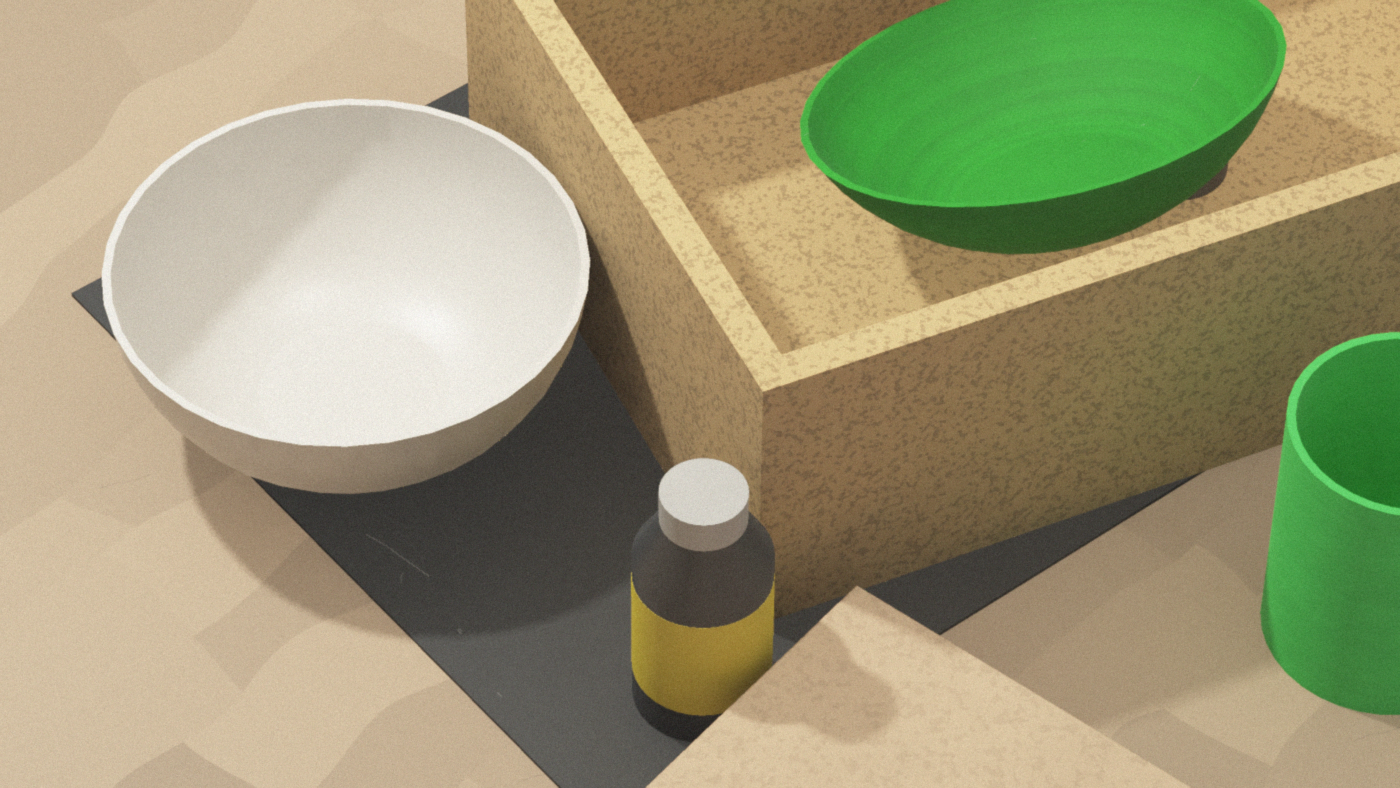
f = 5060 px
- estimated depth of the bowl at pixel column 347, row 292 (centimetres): 188
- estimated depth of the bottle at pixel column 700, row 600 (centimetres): 169
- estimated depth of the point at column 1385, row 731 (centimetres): 175
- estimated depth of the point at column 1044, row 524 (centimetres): 181
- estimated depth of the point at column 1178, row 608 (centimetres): 179
